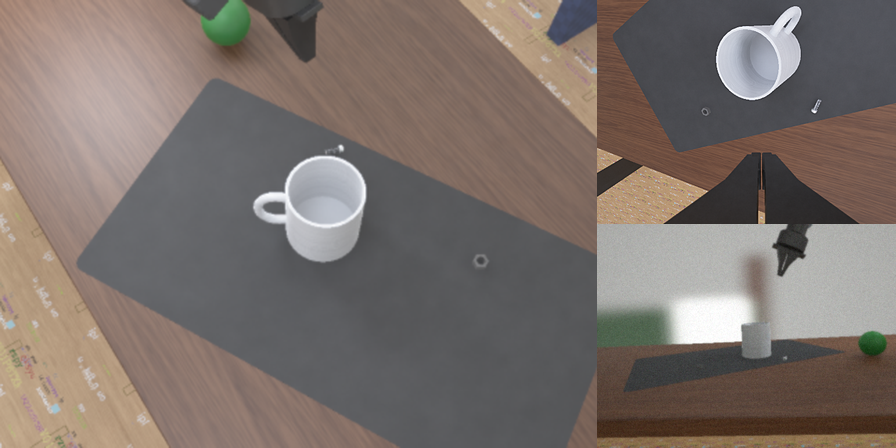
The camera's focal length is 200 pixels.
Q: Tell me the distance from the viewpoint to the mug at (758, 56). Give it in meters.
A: 0.338
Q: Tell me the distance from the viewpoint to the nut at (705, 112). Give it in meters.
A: 0.440
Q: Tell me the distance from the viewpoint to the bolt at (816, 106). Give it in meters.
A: 0.320
